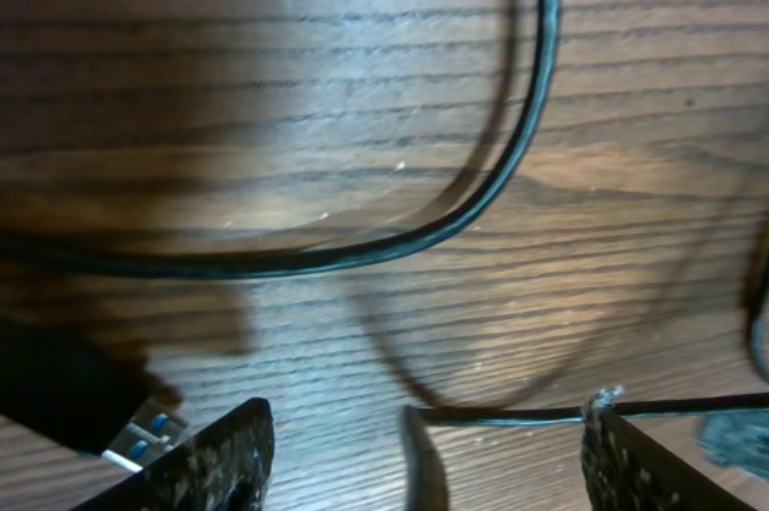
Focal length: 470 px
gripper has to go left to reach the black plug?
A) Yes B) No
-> A
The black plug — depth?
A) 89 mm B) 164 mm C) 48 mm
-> A
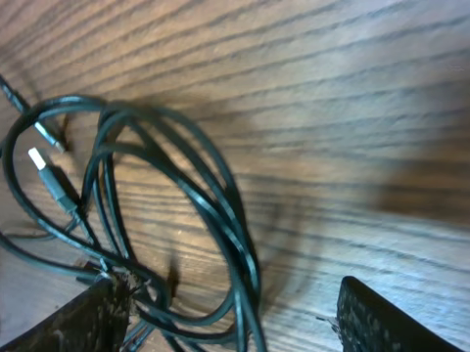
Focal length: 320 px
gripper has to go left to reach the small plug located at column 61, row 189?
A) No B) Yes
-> B
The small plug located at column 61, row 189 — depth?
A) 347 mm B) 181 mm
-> B
